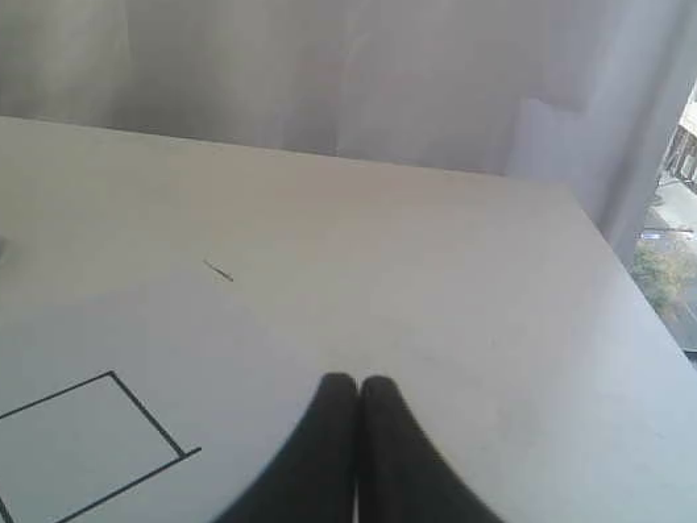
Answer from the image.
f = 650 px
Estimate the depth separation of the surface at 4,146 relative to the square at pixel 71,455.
It's 0.311 m deeper.

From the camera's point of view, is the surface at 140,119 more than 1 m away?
No.

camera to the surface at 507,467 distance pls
Roughly 0.340 m.

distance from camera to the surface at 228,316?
Around 0.435 m.

